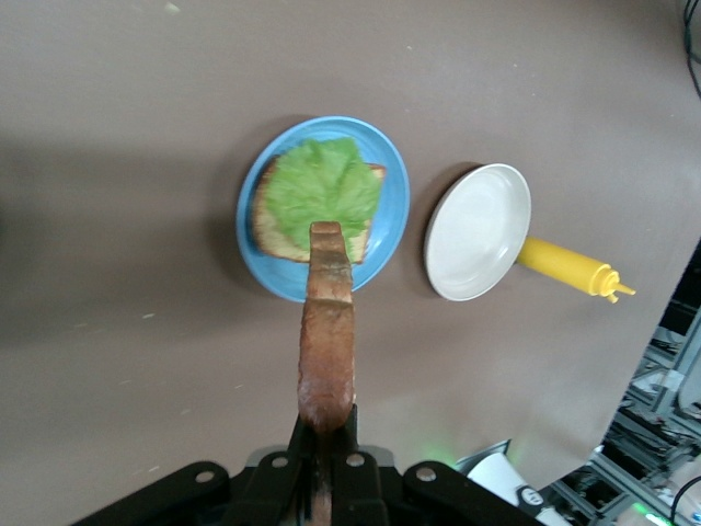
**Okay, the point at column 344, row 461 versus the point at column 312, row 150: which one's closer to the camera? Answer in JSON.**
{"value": "point at column 344, row 461"}

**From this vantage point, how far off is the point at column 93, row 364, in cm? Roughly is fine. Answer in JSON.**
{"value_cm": 39}

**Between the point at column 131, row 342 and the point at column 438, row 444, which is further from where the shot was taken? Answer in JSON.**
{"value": "point at column 438, row 444"}

